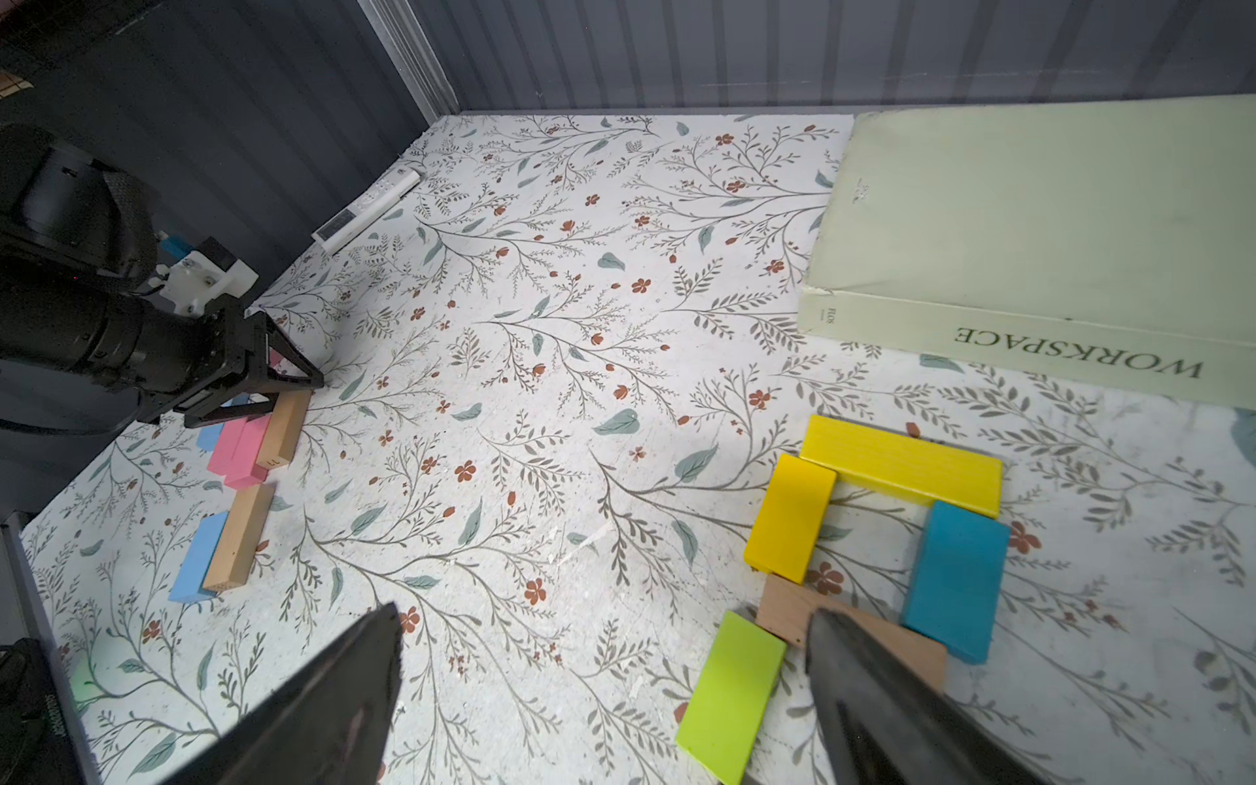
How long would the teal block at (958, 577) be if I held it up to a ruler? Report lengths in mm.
58
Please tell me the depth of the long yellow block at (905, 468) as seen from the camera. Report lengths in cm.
23.0
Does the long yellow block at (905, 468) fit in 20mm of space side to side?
no
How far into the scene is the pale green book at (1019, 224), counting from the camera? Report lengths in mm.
254
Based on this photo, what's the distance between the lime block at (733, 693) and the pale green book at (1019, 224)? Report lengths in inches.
11.4
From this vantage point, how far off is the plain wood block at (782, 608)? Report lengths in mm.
214
